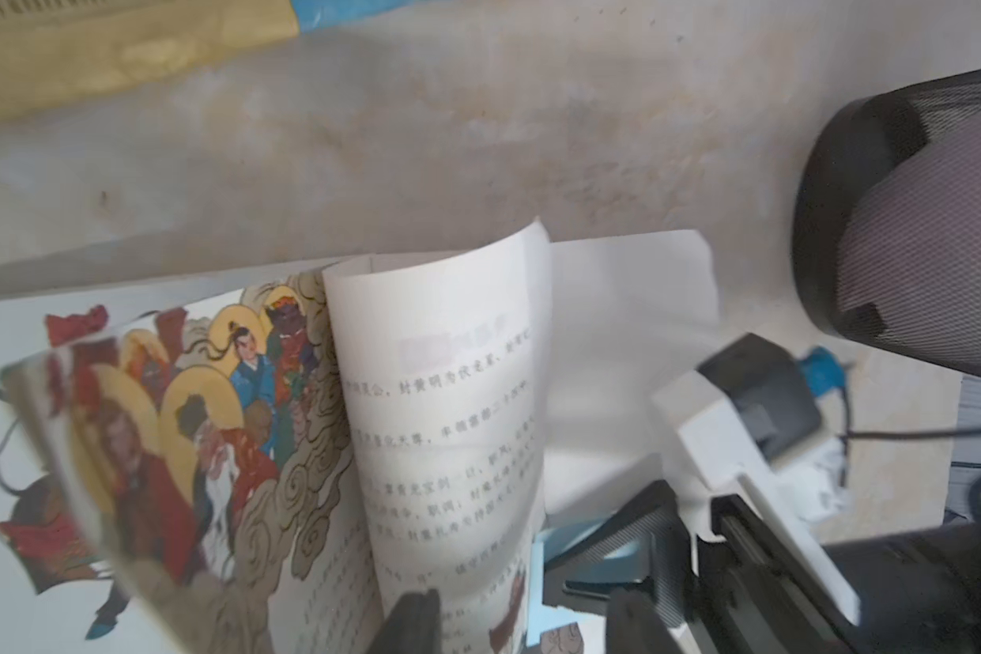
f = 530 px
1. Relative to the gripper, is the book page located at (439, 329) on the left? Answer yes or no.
yes
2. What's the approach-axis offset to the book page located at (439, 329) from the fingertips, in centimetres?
8.6cm
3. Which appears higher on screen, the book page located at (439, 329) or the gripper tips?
the book page located at (439, 329)
